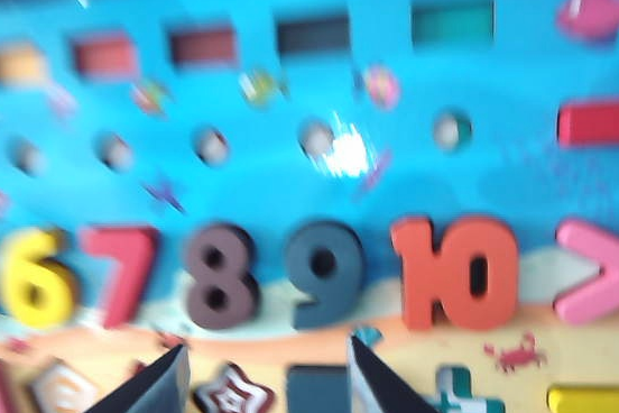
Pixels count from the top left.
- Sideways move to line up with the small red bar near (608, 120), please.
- 10.2 cm to the right
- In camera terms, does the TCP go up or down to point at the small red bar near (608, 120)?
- up
